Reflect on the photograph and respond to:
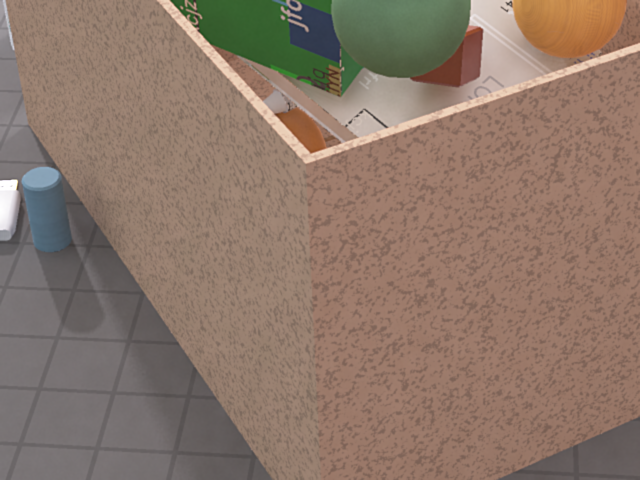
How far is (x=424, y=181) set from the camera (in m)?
0.60

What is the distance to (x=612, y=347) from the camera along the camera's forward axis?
71.7cm

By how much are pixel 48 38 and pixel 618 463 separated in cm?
38.5

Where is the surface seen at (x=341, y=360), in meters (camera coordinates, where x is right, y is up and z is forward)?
(0.009, -0.049, 0.630)

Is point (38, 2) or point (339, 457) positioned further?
point (38, 2)

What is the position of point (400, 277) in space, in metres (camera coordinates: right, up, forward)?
(0.032, -0.015, 0.620)

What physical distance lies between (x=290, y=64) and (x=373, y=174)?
24.3cm

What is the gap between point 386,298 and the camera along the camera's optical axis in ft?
2.04

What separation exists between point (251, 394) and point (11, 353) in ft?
0.52

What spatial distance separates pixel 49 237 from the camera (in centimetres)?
86.7

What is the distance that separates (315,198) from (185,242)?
0.18 metres

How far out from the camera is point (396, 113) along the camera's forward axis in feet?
2.69

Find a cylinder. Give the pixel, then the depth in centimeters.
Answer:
(47, 209), 85.5 centimeters

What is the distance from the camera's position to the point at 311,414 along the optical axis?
0.65 m

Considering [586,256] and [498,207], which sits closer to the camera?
[498,207]

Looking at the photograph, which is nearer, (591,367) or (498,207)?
(498,207)

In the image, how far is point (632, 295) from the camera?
0.70 metres

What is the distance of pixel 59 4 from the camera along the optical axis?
2.652ft
